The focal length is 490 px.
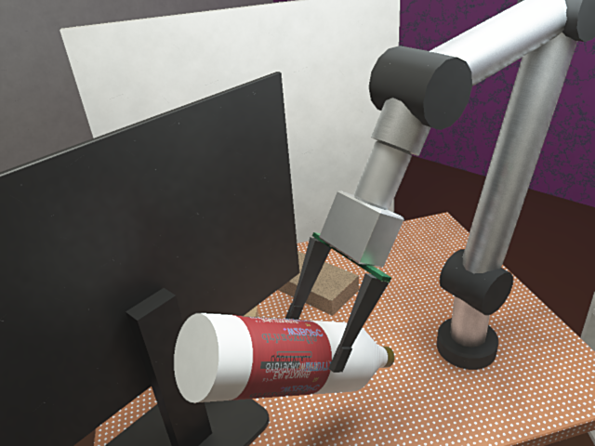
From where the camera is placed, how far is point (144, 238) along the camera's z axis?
576 mm

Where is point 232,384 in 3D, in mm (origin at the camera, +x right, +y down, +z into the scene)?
(-64, 159, 487)

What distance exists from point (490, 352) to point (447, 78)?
49.8 centimetres

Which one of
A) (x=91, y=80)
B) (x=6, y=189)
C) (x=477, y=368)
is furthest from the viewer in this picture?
(x=91, y=80)

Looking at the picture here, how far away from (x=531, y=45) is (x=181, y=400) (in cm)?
63.1

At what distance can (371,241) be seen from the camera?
53.8 centimetres

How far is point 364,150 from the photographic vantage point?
1.501m

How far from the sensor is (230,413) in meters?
0.774

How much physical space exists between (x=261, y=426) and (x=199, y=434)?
93 millimetres

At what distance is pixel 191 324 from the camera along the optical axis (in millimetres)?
522

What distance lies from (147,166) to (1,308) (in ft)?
0.659

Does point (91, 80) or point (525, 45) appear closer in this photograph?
point (525, 45)

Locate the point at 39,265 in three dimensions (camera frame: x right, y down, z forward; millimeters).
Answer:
(-256, 42, 490)

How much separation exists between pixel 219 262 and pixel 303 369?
21.1cm

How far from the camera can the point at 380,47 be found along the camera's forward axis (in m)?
1.354

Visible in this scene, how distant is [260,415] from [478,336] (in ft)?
1.224

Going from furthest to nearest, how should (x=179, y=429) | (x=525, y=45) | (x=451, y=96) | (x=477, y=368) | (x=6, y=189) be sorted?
(x=477, y=368), (x=179, y=429), (x=525, y=45), (x=451, y=96), (x=6, y=189)

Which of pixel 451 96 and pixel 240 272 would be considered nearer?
pixel 451 96

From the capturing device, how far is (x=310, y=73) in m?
1.340

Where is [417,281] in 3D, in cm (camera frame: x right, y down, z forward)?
(25.1, 12.1, 102.9)

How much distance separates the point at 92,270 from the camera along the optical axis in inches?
21.15

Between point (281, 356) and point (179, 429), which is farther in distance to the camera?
point (179, 429)

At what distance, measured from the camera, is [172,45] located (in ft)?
4.000
